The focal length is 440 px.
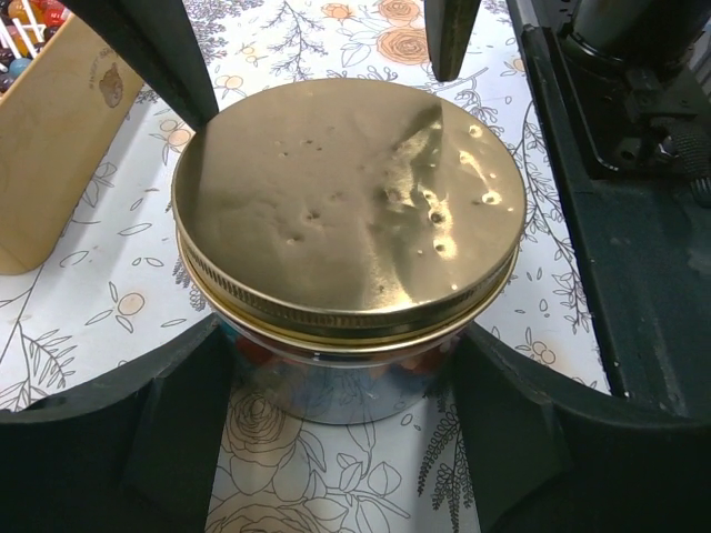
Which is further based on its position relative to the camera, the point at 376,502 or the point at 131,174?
the point at 131,174

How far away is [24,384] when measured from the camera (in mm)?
141

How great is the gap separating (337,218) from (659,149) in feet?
0.627

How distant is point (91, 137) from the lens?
7.43 inches

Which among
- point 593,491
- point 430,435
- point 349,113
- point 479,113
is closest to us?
point 593,491

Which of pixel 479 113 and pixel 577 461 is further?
pixel 479 113

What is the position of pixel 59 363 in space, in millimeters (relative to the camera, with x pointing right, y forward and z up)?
(-97, 145, -31)

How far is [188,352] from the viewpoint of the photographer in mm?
104

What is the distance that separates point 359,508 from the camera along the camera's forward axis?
124mm

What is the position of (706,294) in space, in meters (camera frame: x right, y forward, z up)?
(0.140, 0.168, -0.009)

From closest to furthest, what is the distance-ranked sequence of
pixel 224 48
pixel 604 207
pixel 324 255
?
pixel 324 255 → pixel 604 207 → pixel 224 48

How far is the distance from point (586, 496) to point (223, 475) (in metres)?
0.100

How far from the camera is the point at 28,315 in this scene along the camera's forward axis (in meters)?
0.154

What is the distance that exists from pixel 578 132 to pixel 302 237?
186 millimetres

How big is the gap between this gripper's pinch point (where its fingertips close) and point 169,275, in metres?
0.069

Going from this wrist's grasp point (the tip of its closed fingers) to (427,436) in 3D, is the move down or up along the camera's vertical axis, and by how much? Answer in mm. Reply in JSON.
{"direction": "down", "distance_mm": 34}

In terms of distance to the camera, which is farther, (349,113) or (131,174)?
(131,174)

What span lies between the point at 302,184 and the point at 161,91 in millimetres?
39

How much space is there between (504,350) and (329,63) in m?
0.195

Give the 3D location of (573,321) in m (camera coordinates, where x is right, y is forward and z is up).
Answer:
(0.083, 0.158, -0.019)

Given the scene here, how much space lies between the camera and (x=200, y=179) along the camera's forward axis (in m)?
0.099

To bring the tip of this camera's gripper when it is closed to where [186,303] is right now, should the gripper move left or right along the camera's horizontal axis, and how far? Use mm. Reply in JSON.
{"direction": "left", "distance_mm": 57}

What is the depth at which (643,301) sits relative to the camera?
167 mm

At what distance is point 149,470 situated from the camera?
0.268 feet

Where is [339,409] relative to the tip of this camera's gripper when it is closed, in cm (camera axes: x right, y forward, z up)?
(-0.1, -2.8, -2.1)

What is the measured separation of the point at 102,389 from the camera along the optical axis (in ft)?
0.270

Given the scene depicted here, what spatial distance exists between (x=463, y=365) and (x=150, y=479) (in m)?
0.085
